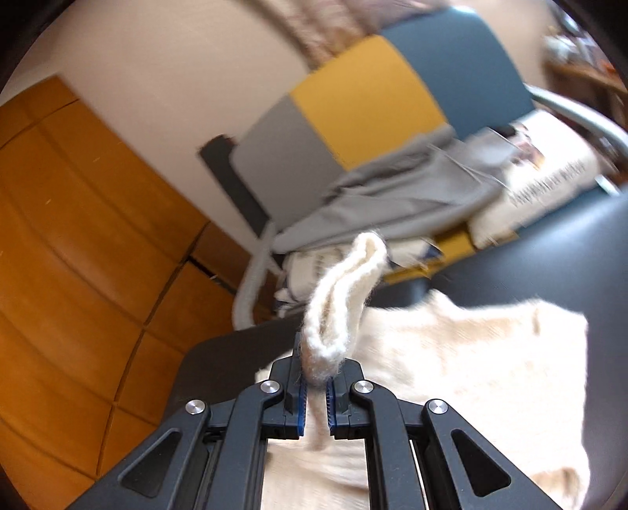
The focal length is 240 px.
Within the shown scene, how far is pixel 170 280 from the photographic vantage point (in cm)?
106.3

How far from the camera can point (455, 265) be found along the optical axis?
317 mm

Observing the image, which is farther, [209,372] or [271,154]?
[271,154]

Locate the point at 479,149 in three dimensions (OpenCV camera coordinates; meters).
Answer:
(0.433, -0.331, 0.455)

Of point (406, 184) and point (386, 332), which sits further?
point (406, 184)

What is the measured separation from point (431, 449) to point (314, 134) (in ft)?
2.80

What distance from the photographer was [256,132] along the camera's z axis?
2.622ft

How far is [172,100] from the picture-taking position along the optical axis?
815 mm

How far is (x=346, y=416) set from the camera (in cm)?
7.2

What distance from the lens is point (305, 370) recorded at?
0.09 meters

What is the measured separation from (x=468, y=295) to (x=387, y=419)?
0.28m

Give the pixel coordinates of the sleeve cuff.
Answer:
(345,298)

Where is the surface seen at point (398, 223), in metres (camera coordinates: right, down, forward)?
(0.216, -0.134, 0.578)

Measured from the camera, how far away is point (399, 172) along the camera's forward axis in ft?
2.01

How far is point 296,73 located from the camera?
0.74 meters

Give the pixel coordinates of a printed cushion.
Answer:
(550, 180)

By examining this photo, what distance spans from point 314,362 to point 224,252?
142.4cm

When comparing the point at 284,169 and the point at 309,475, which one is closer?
the point at 309,475

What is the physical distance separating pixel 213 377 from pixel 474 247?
768 mm
